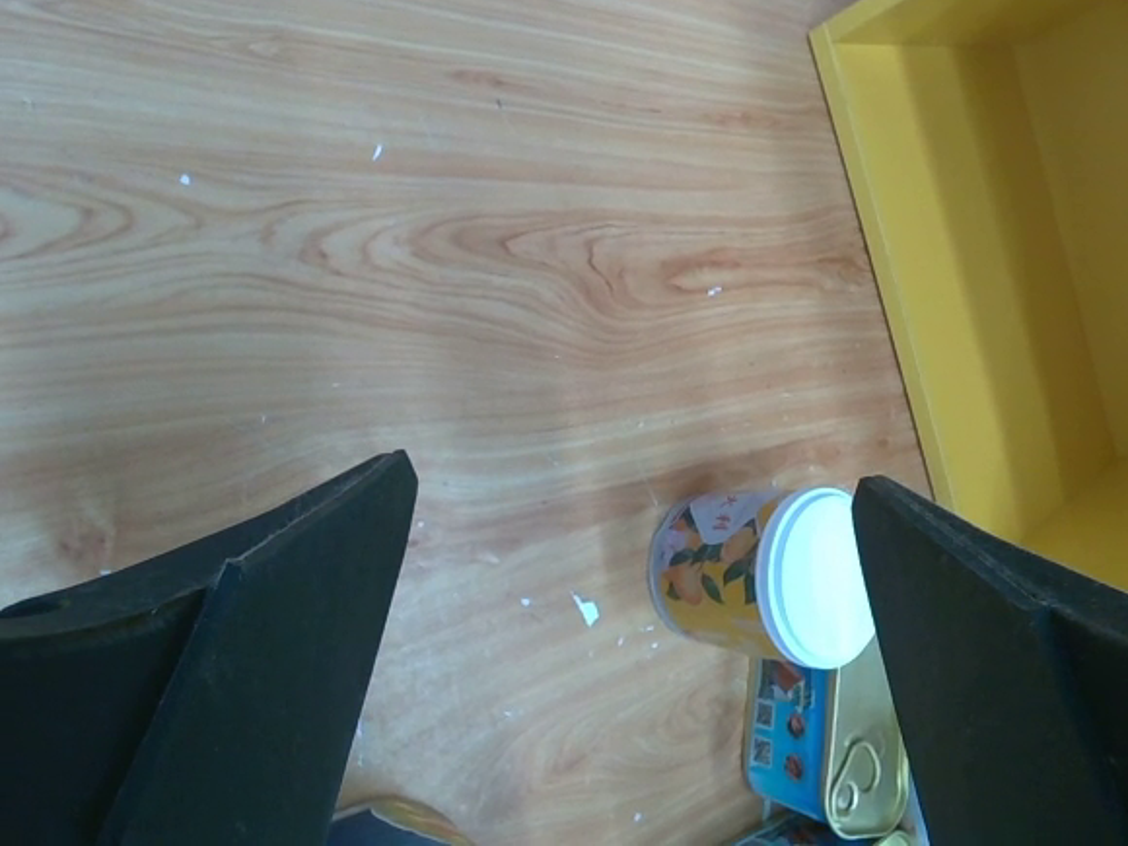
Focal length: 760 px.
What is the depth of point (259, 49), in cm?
25.3
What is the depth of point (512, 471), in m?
0.29
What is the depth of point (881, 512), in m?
0.13
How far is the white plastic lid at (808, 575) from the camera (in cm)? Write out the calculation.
Real span: about 6.2 cm
Edge pixels: (794, 497), (825, 667)
Span in the image = sqrt((825 - 794)^2 + (667 - 497)^2) = 173 px
Depth = focal length * real span / span in the image = 760 * 6.2 / 173 = 27.2 cm
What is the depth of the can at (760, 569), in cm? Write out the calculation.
Real span: about 6.0 cm
Edge pixels: (758, 493), (764, 656)
Span in the image = sqrt((764 - 758)^2 + (656 - 493)^2) = 163 px
Depth = focal length * real span / span in the image = 760 * 6.0 / 163 = 28.0 cm
